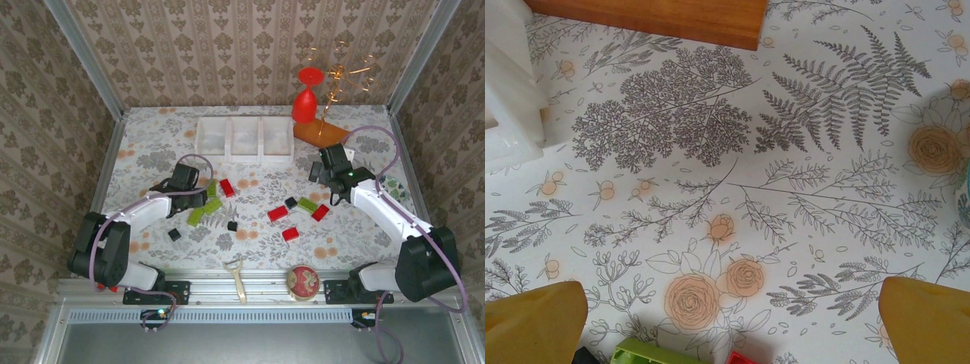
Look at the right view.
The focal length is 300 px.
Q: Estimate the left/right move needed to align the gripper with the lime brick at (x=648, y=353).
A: left 5 cm
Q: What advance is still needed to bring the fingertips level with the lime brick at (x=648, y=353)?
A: 5 cm
